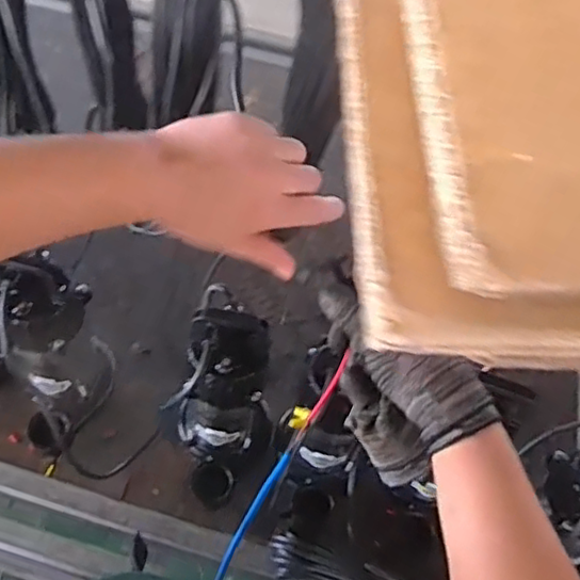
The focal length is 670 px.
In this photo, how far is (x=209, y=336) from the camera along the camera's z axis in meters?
0.70

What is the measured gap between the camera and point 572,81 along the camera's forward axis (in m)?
0.17

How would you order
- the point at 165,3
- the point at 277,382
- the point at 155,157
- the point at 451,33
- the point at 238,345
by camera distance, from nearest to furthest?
1. the point at 451,33
2. the point at 155,157
3. the point at 165,3
4. the point at 238,345
5. the point at 277,382

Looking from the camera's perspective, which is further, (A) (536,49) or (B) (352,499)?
(B) (352,499)

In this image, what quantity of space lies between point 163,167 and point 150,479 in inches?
21.55

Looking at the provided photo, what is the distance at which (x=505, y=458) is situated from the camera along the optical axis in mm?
466

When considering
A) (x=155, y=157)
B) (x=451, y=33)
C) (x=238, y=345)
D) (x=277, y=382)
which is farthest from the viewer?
(x=277, y=382)

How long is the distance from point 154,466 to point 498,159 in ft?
2.69

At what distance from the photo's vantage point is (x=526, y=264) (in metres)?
0.14

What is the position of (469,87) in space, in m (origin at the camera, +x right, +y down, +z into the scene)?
(0.042, -0.047, 0.159)

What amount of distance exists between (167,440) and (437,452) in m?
0.51

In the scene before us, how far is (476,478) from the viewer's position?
0.47 meters

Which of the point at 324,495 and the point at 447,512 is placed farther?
the point at 324,495

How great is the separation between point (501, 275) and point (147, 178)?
36.0 centimetres

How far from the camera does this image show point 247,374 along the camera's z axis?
2.309ft

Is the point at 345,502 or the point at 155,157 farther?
the point at 345,502

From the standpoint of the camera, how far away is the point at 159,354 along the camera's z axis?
994mm

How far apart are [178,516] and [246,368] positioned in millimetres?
297

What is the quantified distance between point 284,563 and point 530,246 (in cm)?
75.1

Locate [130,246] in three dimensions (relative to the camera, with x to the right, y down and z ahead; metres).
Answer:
(-0.260, -0.070, 1.075)

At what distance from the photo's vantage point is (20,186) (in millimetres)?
407

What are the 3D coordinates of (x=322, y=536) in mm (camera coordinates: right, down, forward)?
(40, 310, 833)

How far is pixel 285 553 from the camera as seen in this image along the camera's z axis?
2.655 ft
